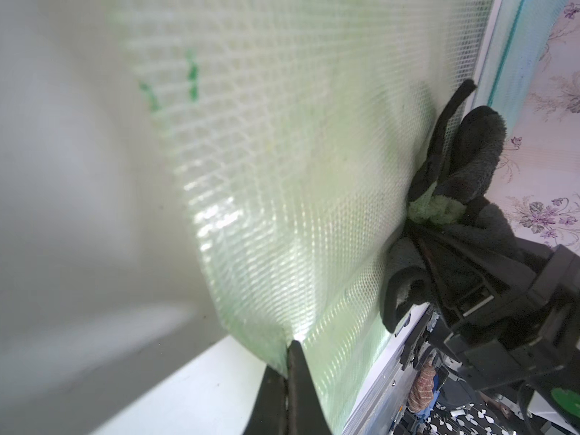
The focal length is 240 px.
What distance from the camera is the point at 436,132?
0.579ft

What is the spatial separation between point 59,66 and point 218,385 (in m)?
0.102

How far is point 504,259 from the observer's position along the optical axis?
153mm

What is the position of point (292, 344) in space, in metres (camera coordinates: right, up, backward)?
(0.001, -0.043, -0.088)

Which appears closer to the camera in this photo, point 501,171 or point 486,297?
point 486,297

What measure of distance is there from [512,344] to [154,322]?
19.6 centimetres

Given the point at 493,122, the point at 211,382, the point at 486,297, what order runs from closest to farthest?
the point at 211,382 → the point at 486,297 → the point at 493,122

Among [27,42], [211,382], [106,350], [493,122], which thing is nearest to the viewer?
[27,42]

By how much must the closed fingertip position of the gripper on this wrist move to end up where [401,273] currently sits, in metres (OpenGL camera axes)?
(0.089, 0.008, -0.098)

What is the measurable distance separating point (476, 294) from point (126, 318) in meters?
0.200

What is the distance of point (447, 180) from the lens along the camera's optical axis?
0.186 m

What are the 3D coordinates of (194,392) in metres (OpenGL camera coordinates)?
(-0.034, -0.059, -0.088)

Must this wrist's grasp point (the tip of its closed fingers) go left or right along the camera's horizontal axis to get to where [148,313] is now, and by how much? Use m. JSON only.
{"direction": "left", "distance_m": 0.039}

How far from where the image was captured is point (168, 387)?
79 mm

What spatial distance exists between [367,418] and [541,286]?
0.311 meters

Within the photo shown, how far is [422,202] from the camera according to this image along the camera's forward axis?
0.195 meters

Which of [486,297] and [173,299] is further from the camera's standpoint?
[486,297]

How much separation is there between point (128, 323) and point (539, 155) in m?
0.756

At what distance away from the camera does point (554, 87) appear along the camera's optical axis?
0.480m

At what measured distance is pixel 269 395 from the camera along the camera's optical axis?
6.8 centimetres

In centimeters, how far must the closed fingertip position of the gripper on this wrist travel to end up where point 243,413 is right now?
4.6

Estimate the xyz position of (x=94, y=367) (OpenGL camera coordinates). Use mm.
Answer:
(-50, -36, -62)

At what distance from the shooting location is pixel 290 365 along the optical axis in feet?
0.258

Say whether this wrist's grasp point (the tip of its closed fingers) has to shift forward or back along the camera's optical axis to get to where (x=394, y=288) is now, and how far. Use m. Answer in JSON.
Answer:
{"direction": "forward", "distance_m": 0.102}

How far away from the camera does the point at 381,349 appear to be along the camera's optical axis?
0.267 m

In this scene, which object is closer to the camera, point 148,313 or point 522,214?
point 148,313
